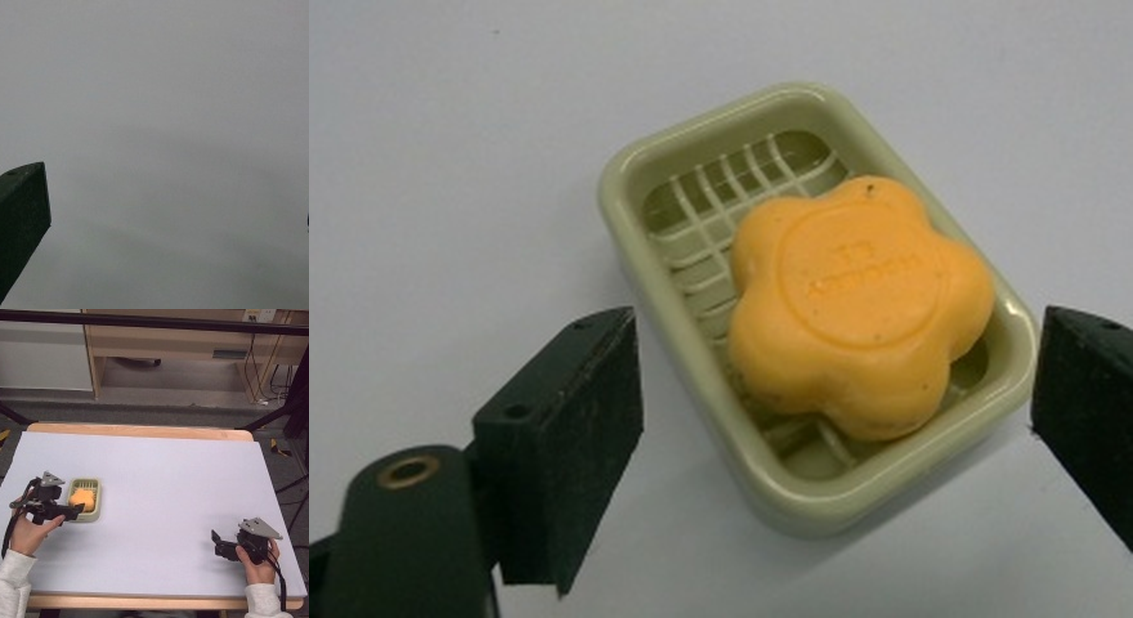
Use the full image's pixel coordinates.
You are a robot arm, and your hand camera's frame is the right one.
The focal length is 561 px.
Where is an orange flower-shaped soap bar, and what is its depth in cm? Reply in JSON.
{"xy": [855, 310], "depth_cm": 12.9}
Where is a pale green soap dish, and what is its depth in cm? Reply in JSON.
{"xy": [647, 176], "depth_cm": 16.9}
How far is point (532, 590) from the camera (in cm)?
13.7
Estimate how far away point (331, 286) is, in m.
0.180
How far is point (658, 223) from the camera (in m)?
0.175
